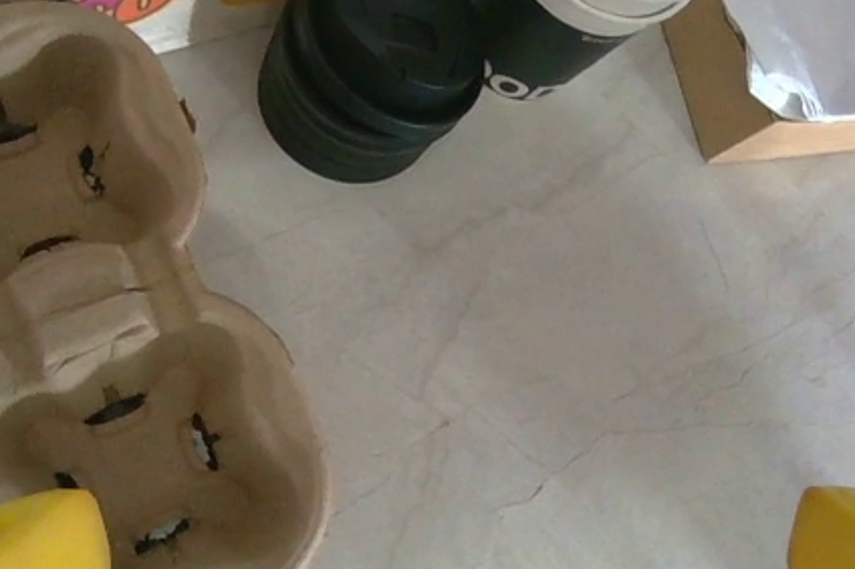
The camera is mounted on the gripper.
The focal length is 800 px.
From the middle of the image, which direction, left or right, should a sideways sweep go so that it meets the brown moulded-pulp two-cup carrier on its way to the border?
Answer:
left
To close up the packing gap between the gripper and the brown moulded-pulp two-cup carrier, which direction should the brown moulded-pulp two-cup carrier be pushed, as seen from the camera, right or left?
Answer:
right
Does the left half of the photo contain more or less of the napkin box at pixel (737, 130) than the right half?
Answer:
less
